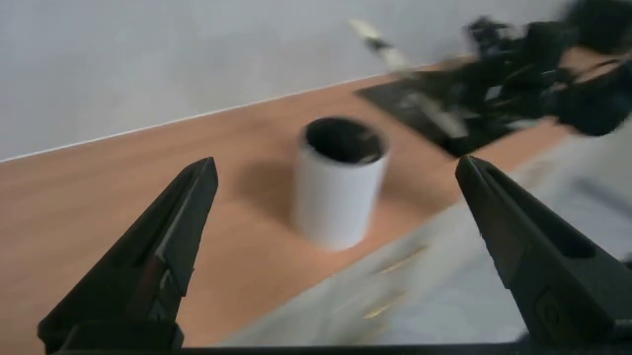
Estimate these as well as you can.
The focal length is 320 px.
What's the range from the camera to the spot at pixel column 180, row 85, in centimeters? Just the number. 80.6
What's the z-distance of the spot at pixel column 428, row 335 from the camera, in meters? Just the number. 1.291
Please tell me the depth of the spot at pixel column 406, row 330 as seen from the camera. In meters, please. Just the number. 1.295
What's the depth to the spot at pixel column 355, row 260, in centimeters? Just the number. 56.6
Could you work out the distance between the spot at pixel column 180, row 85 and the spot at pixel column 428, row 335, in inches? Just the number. 50.5
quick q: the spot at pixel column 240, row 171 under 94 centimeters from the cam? yes
